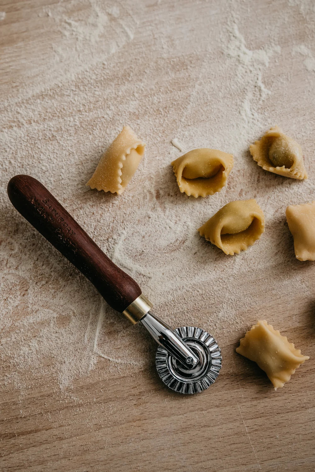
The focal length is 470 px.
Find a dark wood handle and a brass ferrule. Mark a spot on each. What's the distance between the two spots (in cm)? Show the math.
Dark wood handle: pixel (71, 241), depth ~ 27.9 cm
Brass ferrule: pixel (138, 309), depth ~ 27.8 cm
Difference across the image ~ 5.6 cm
Depth difference = 27.9 - 27.8 = 0.1 cm
Distance = sqrt(difference across the image**2 + depth difference**2) = sqrt(5.6**2 + 0.1**2) = 5.6 cm
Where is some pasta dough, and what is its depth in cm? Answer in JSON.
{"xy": [271, 352], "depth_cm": 28.4}
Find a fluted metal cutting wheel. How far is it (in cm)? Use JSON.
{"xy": [196, 372], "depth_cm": 28.6}
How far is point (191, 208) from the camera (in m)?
0.309
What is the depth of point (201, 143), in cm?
31.6
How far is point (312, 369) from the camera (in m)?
0.294
